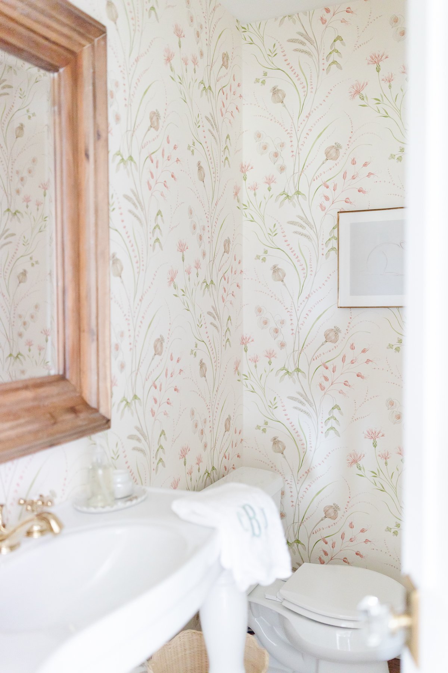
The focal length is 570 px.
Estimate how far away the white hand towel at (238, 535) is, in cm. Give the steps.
Endpoints: (208, 489), (283, 579)
Physical span ≈ 24.0 cm
Span in the image = √((283 - 208)² + (579 - 489)²) = 117 px
Distance from the camera = focal length × physical span / span in the image = 570 × 24.0 / 117 = 116.9 cm
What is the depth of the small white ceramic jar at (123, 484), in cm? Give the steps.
Endpoints: (122, 469), (122, 498)
Physical span ≈ 6.9 cm
Span in the image = 498 - 469 = 29 px
Distance from the camera = focal length × physical span / span in the image = 570 × 6.9 / 29 = 135.6 cm
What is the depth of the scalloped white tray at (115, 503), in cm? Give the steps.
Endpoints: (74, 507), (146, 494)
Physical span ≈ 16.7 cm
Span in the image = √((146 - 74)² + (507 - 494)²) = 73 px
Distance from the camera = focal length × physical span / span in the image = 570 × 16.7 / 73 = 130.4 cm
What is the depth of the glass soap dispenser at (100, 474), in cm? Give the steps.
Endpoints: (100, 447), (98, 508)
Physical span ≈ 14.0 cm
Span in the image = √((100 - 98)² + (508 - 447)²) = 61 px
Distance from the camera = focal length × physical span / span in the image = 570 × 14.0 / 61 = 130.8 cm
